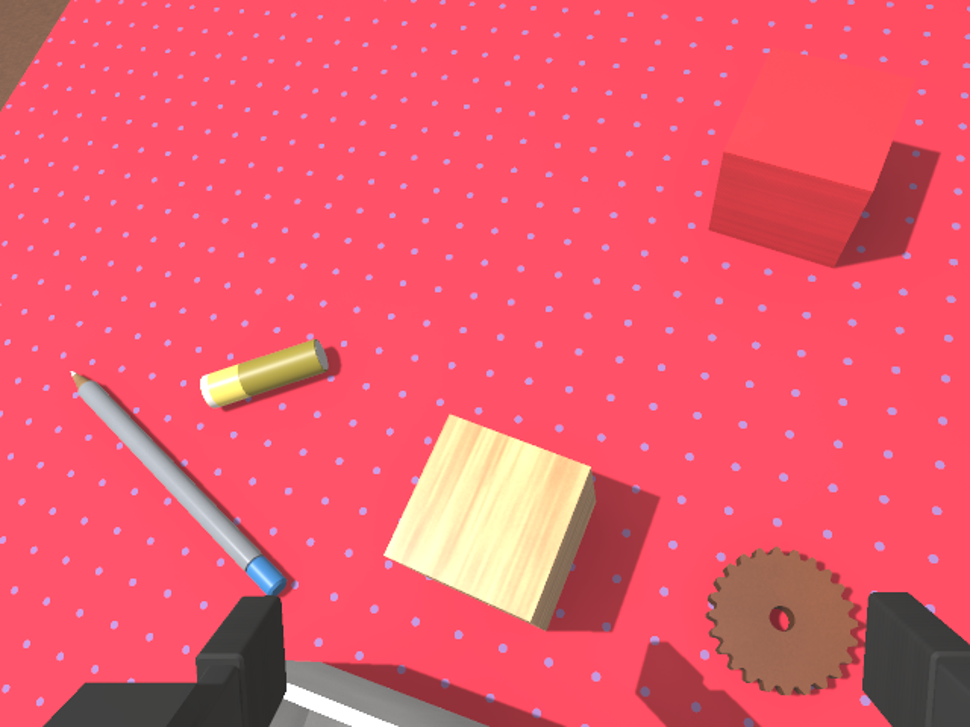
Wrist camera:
* **tool tip to the pen at (182,488):** 21.3 cm
* **L/R of the block at (496,520) w.r.t. gripper:** left
* **the gear at (807,629) left-right offset relative to the gripper:** right by 8.4 cm
* **Euclidean distance to the cube at (807,155) from fingertips:** 19.9 cm
* **the block at (496,520) depth (from camera):** 22.1 cm
* **the battery at (264,373) L-R distance from jaws:** left by 10.8 cm
* **TCP approach offset of the battery at (264,373):** 17.6 cm
